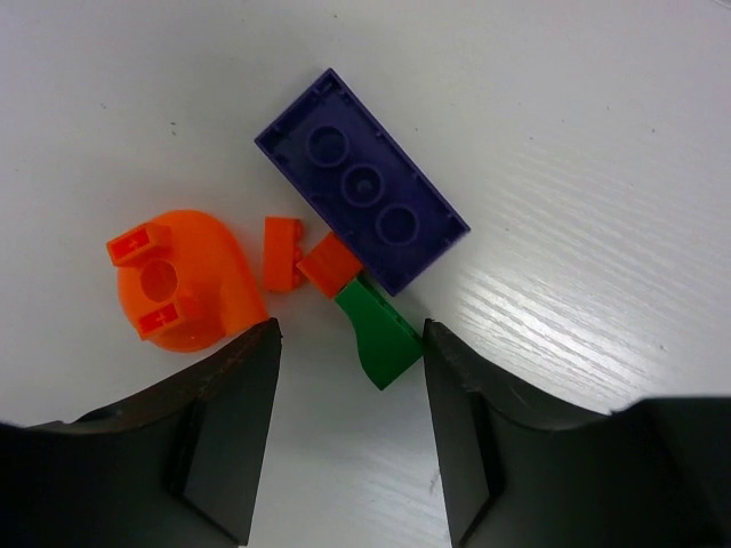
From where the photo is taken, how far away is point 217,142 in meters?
0.146

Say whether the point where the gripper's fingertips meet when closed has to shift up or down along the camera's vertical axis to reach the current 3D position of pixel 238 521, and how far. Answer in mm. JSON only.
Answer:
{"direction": "down", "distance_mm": 40}

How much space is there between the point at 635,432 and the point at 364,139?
0.376 feet

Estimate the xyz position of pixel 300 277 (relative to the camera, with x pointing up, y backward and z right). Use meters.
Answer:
(-0.001, -0.150, -0.023)

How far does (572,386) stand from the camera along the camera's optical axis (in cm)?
15.2

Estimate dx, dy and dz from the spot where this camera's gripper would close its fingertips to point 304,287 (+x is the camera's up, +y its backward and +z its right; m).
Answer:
(0.014, -0.002, -0.015)

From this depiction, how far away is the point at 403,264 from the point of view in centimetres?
13.8

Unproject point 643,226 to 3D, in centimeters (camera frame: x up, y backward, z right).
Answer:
(1.6, -14.4, 8.9)

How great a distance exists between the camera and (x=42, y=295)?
0.155m

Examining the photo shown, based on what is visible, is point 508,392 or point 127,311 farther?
point 127,311

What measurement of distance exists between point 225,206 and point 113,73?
0.183ft

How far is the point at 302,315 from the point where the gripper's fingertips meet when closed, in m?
0.017

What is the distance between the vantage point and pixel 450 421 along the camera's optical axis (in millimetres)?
101

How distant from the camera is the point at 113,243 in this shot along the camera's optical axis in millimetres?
137

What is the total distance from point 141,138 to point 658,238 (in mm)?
173

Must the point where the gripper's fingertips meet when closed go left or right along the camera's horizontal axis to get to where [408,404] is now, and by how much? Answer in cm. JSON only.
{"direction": "right", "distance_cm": 2.0}

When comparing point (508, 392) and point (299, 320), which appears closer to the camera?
point (508, 392)

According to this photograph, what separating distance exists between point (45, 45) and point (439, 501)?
20.4 cm

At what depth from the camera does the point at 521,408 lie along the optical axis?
0.075 m

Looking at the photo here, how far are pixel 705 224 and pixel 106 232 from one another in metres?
0.198

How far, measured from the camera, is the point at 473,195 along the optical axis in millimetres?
145

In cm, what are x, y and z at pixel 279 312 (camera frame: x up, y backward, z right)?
(-1.3, -15.3, -3.1)

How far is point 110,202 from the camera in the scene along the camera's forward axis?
15.0cm

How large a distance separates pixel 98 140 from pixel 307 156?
73mm
